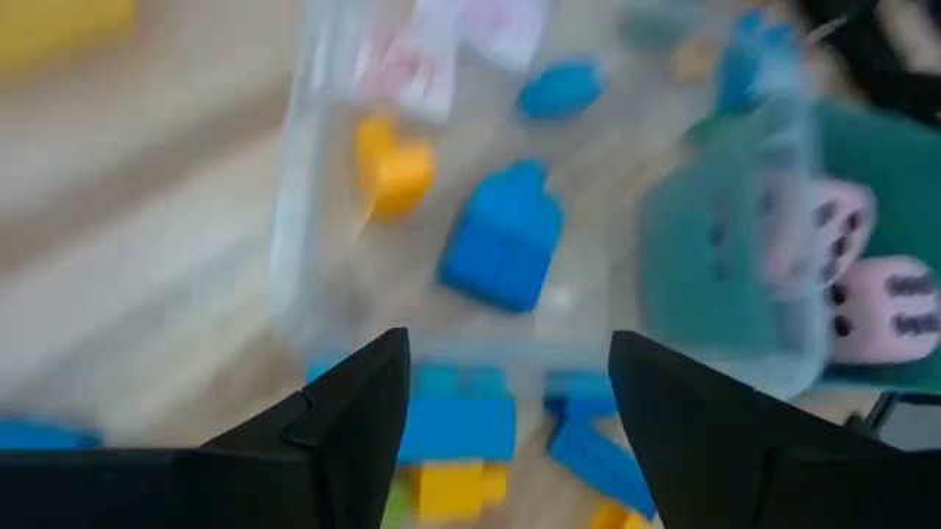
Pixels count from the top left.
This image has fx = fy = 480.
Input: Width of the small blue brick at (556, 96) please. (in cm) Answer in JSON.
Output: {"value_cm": 3.9}
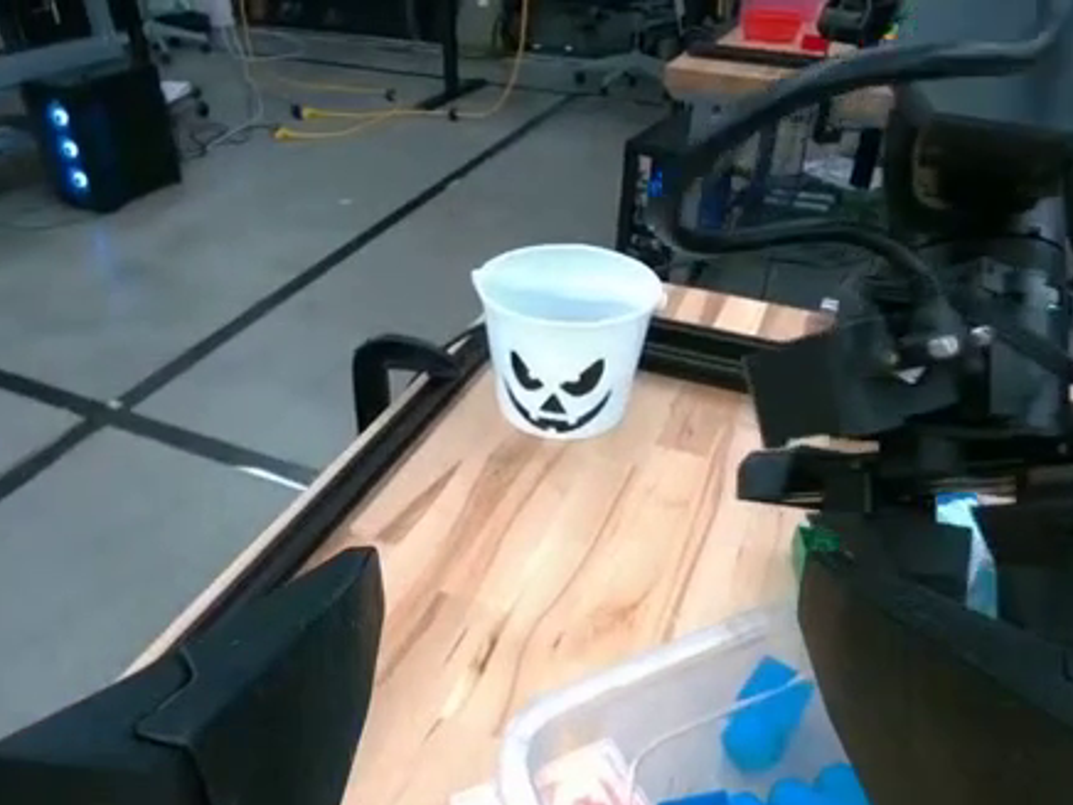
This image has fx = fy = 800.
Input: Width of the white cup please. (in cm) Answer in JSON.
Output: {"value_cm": 12.3}
